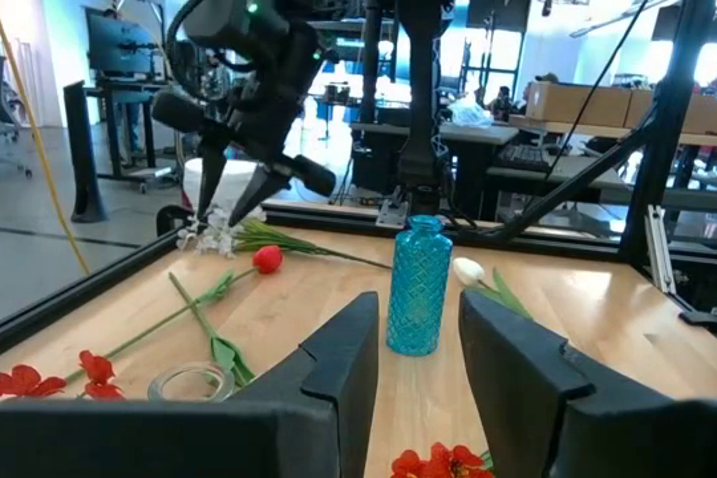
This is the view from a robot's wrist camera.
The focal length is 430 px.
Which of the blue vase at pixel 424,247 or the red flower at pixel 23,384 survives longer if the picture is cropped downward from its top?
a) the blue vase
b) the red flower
b

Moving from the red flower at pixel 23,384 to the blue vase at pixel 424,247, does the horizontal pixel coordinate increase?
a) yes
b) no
a

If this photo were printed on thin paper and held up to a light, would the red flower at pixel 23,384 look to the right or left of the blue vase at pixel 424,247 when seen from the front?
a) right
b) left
b

